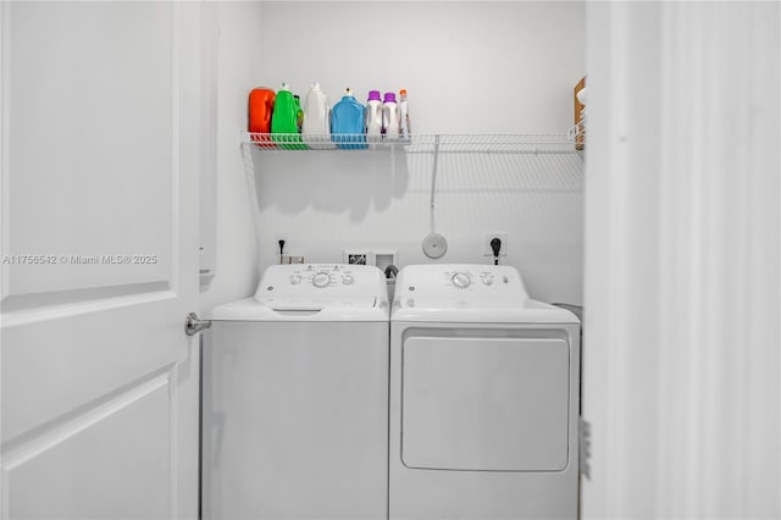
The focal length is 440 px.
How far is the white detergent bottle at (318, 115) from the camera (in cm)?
195.8
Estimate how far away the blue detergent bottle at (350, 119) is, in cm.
195.9
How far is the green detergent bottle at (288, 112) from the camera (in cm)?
195.9
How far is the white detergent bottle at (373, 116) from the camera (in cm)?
197.1
